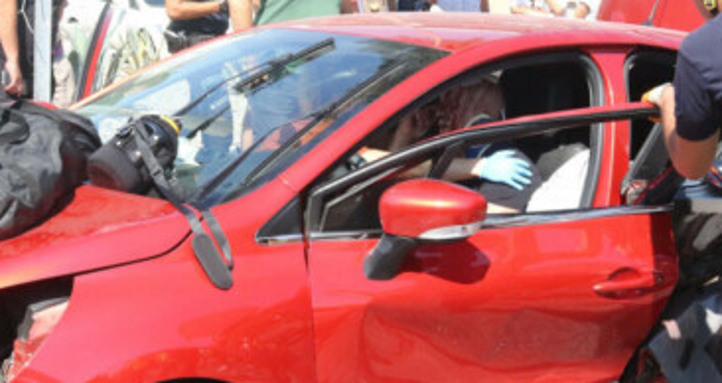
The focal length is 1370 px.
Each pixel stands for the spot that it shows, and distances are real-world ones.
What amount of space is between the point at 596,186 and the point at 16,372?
195 cm

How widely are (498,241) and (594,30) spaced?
924mm

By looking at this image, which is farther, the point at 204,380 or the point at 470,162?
the point at 470,162

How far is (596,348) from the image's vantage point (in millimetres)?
4347

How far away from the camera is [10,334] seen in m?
3.94

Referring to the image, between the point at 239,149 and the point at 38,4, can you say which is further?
the point at 38,4

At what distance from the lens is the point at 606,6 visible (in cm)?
909

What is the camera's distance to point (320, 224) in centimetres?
390

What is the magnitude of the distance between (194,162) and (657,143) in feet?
5.08

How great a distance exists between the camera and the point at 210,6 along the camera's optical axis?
28.6ft

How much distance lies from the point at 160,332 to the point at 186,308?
0.10m

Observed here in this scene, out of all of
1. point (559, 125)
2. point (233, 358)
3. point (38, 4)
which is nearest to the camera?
point (233, 358)

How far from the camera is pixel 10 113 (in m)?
4.08

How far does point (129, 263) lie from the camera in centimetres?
363

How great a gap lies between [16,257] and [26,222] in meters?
0.16

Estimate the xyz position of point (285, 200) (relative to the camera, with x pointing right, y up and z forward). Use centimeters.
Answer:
(-21, -2, 383)

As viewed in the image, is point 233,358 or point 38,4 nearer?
point 233,358

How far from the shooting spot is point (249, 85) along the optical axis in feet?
14.7

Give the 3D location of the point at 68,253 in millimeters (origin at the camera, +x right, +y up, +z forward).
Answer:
(-764, -162, 3607)

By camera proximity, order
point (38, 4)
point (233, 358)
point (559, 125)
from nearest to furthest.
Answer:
point (233, 358) → point (559, 125) → point (38, 4)

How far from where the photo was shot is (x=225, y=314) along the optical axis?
144 inches

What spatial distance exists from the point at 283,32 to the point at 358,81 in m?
0.71

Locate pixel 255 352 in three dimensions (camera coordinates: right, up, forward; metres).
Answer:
(-0.28, -0.43, 3.68)
